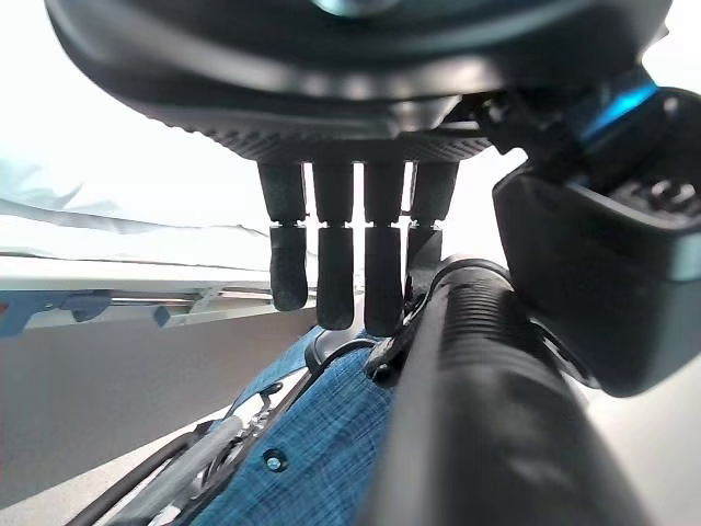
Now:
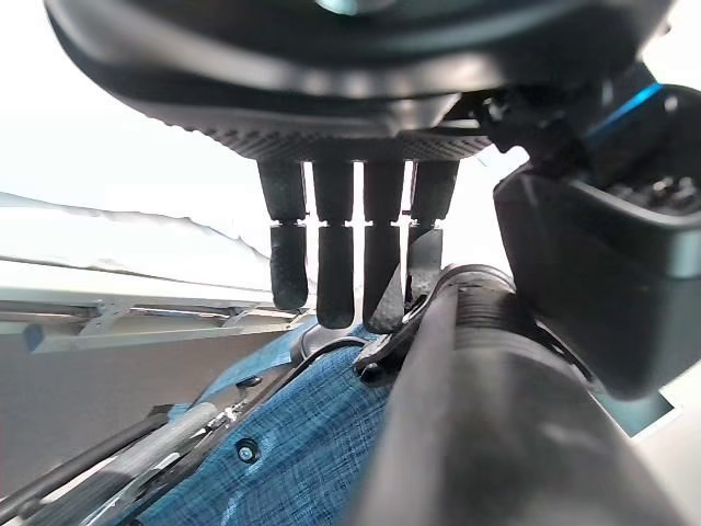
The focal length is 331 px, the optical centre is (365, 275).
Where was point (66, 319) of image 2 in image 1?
[178, 303]
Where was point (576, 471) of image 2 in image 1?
on the gripper
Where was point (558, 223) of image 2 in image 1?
on the gripper
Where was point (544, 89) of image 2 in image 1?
on the gripper
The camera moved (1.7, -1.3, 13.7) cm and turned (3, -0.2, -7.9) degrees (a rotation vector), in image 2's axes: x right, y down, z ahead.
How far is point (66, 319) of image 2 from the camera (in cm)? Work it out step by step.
Same point in image 1: (178, 303)
Lens distortion: small
Without the rotation = (178, 303) rotated by (-3, 0.2, 7.9) degrees = (176, 294)
Parallax in x = 176 − 66 = 110 px
Pixels from centre = 176 − 365 = -189 px
Depth = (focal length × move right − pixels from centre × move ahead) ÷ parallax = (331 × 1.7 − (-189) × 13.7) ÷ 110 = (562.7 − (-2589.3)) ÷ 110 = 3152 ÷ 110 = 28.7 cm
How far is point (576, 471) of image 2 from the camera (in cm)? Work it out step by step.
Same point in image 1: it moves with the camera, so can't triangulate
Depth ≈ 4.1 cm
